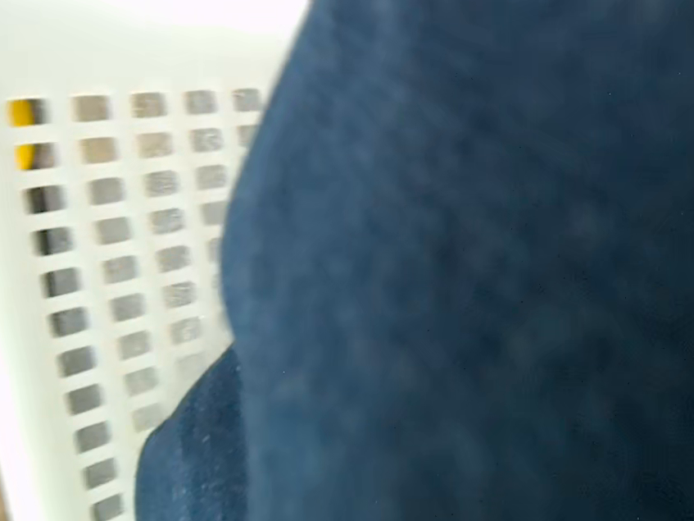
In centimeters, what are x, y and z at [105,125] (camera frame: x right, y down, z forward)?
(-7.5, -4.1, 19.2)

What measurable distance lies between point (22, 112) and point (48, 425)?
96mm

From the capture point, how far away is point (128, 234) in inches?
8.12

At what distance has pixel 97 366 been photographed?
0.703 feet

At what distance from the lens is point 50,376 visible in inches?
8.13

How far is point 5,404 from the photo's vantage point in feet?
0.666

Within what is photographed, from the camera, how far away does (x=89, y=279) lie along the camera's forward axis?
205 millimetres

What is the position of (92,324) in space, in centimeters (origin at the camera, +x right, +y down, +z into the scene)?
(-8.4, 2.0, 21.0)

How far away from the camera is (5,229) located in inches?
7.33

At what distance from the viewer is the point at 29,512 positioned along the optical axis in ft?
0.696

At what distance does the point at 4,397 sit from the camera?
0.202 m

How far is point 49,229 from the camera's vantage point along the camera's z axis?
0.196 m

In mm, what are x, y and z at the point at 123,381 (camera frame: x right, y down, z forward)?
(-77, 39, 219)

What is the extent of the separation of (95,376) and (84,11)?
11.3 centimetres
